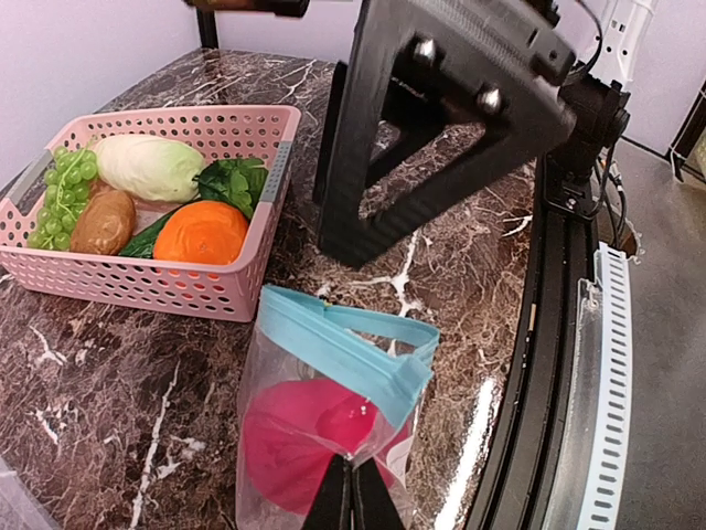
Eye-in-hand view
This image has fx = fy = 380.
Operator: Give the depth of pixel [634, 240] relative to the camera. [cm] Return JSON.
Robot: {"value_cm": 36.9}
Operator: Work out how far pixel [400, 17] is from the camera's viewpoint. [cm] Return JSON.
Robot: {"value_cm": 7.5}
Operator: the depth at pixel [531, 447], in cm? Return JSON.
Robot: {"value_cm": 23.6}
